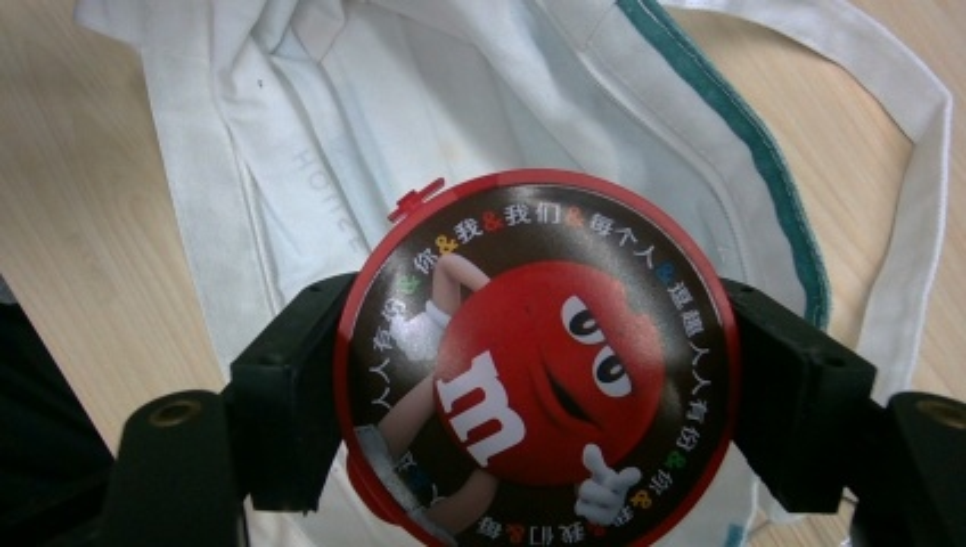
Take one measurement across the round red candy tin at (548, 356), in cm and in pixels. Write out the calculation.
Actual size ~ 6.1 cm
Endpoints: (338, 356), (737, 356)
Size in pixels = 737 - 338 = 399 px
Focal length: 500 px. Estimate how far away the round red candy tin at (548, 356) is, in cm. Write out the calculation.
Depth = focal length * actual size / size in pixels = 500 * 6.1 / 399 = 7.6 cm
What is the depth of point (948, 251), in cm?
26.0
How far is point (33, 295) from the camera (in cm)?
23.6
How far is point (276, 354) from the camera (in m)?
0.07
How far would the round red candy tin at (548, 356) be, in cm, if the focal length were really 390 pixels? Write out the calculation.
Depth = focal length * actual size / size in pixels = 390 * 6.1 / 399 = 6.0 cm
